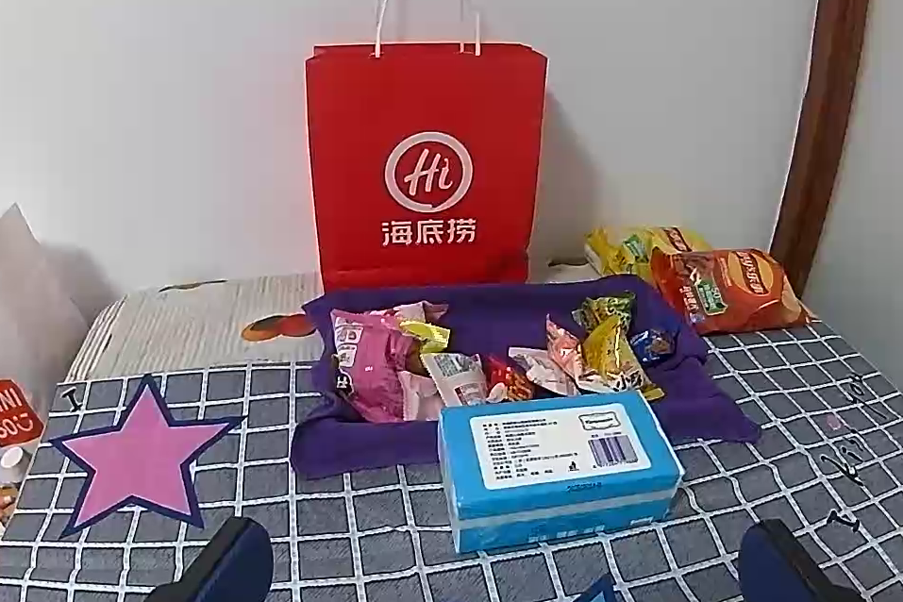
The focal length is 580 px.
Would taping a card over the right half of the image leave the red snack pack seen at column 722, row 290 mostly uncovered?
no
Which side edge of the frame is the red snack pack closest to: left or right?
right
